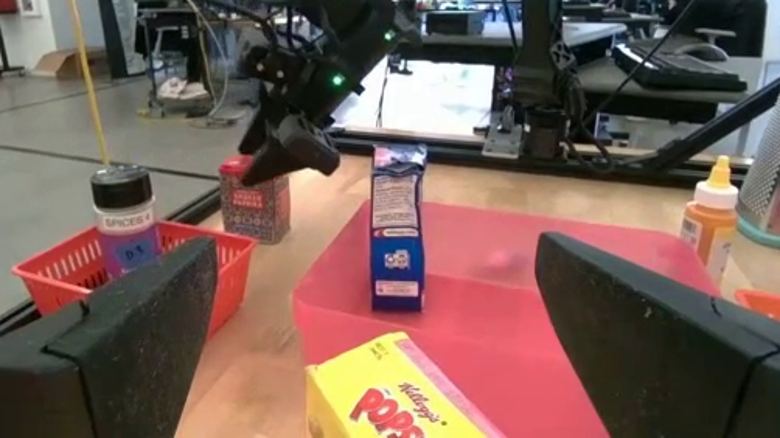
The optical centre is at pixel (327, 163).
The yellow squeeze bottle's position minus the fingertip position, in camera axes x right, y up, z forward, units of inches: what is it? (11.6, -0.9, 11.2)
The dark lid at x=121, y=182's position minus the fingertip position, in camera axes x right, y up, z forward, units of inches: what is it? (-6.5, 0.2, 10.5)
